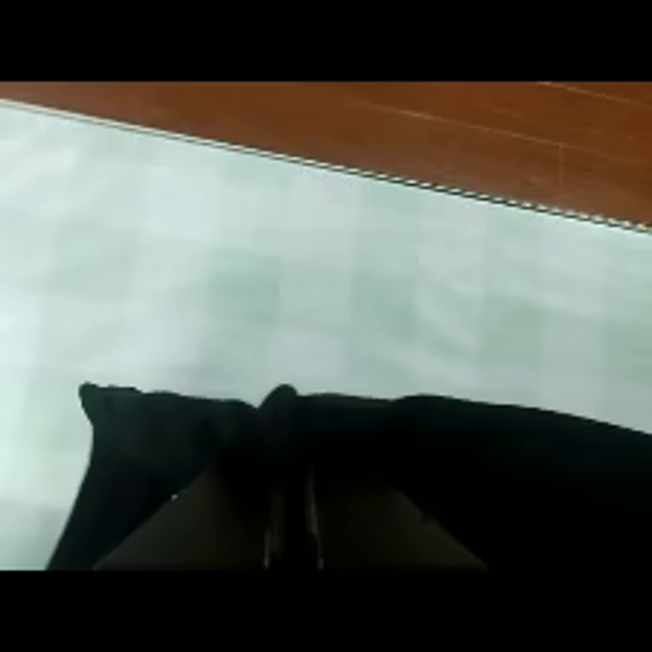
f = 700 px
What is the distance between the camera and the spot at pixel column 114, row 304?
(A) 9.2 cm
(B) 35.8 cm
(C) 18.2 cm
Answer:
B
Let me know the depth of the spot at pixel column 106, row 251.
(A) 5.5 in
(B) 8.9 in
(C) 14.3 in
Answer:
C
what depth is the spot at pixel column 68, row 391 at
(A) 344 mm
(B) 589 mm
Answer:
A
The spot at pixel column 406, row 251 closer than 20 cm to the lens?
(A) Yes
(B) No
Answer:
B
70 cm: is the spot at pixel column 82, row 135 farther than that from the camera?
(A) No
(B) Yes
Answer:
A
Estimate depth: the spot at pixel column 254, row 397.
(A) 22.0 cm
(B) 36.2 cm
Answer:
B
